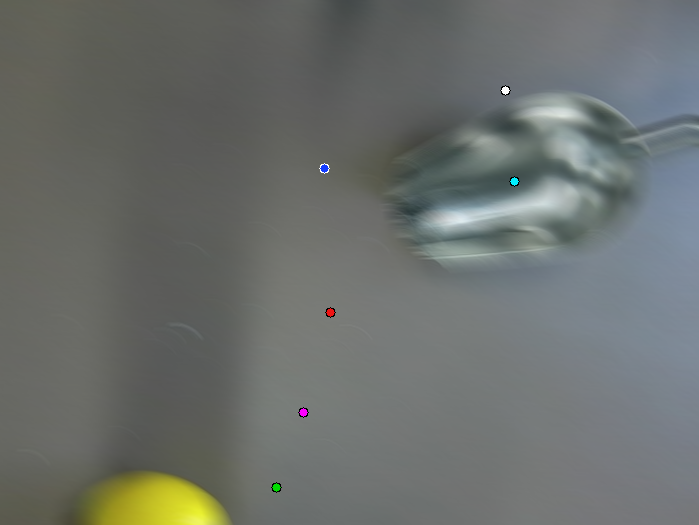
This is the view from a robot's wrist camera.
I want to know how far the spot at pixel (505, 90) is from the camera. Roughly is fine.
0.34 metres
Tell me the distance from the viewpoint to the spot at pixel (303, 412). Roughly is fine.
0.36 metres
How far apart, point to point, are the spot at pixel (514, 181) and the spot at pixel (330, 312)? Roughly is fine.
0.15 metres
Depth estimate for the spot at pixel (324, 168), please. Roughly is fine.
0.34 metres
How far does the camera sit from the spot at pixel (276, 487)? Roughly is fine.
0.37 metres
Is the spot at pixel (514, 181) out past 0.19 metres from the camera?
yes
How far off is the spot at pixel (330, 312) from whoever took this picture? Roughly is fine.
0.36 metres
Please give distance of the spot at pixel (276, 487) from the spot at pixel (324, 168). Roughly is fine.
0.23 metres
